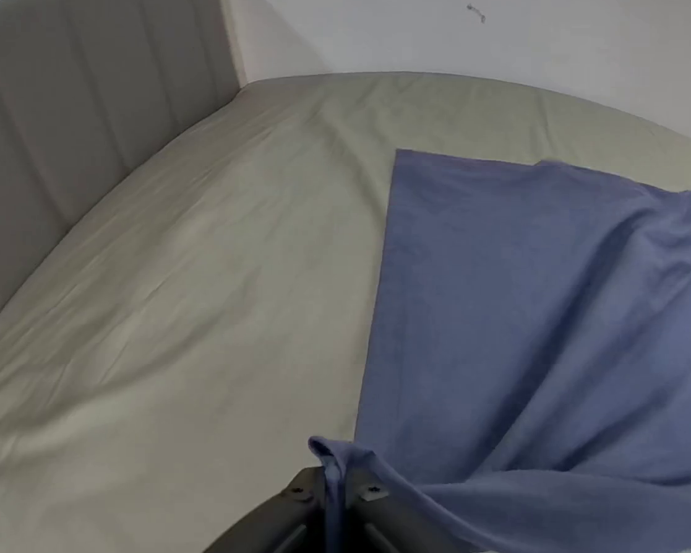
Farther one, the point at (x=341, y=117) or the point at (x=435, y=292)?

The point at (x=341, y=117)

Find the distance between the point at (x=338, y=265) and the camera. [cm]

27 cm

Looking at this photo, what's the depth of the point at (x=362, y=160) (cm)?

39 cm

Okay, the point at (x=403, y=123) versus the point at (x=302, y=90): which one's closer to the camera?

The point at (x=403, y=123)

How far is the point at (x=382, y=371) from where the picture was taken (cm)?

20 cm

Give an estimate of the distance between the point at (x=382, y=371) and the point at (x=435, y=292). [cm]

7 cm

